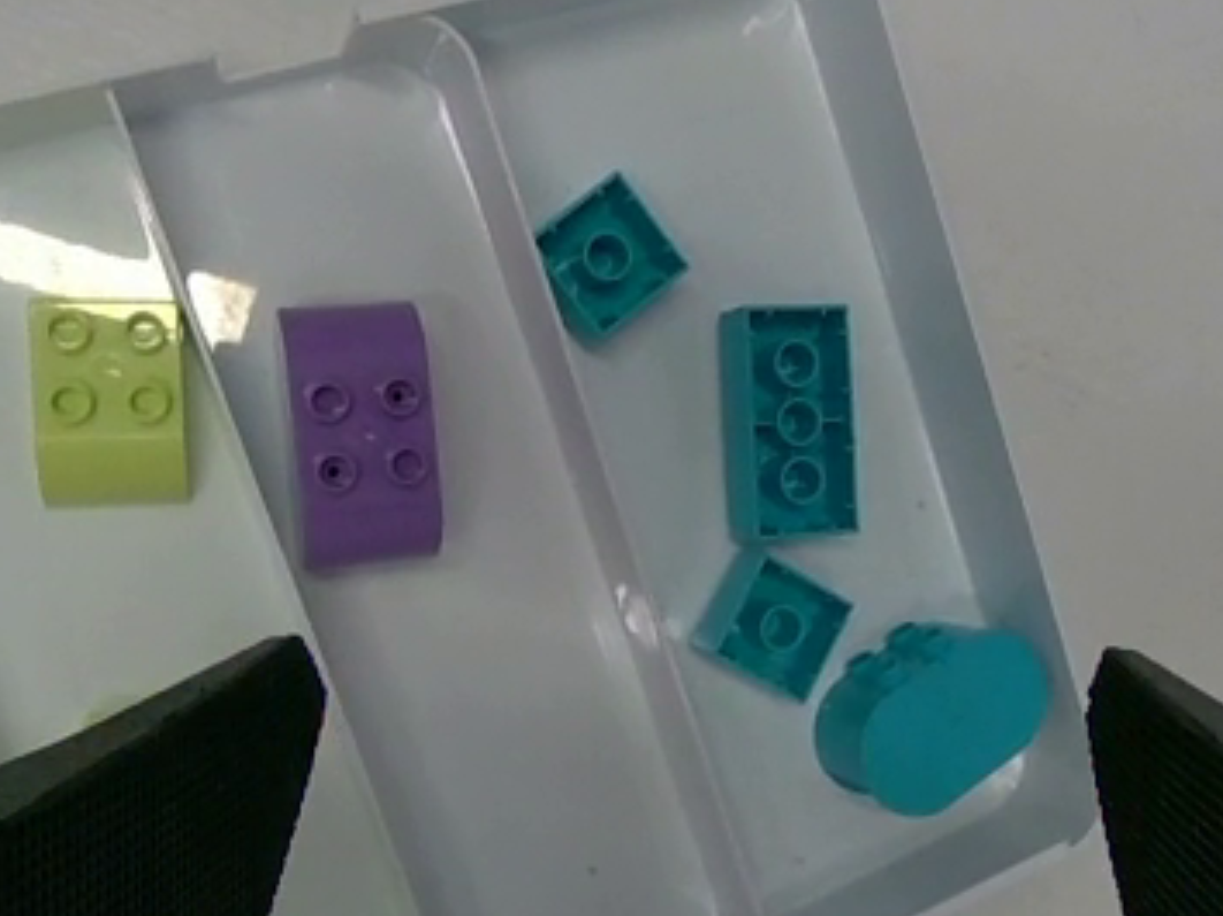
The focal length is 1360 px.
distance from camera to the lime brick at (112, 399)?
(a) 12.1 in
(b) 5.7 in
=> a
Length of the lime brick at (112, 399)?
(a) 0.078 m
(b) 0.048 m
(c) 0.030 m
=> b
